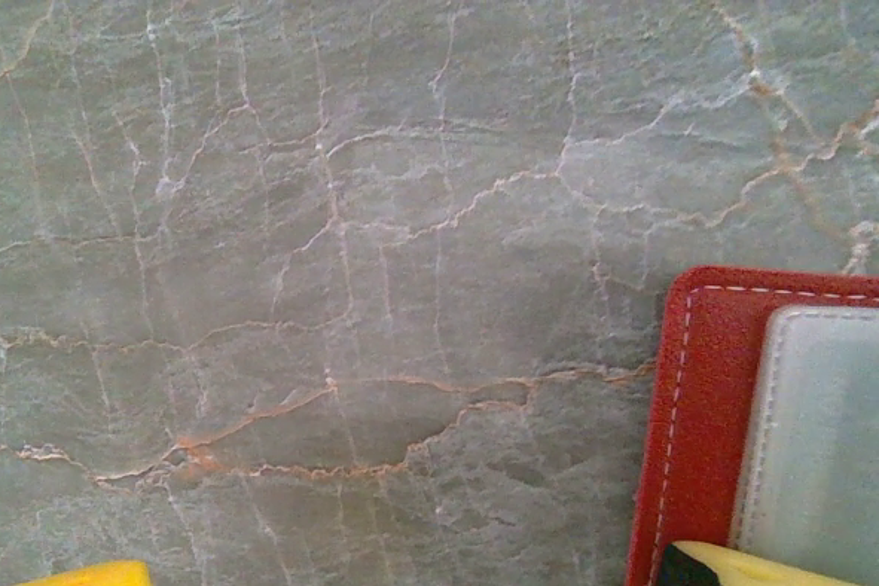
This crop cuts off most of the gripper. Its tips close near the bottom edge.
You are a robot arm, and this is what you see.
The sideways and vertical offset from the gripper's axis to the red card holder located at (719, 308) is 0.048 m right and 0.040 m up.
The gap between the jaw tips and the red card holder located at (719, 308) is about 0.065 m.
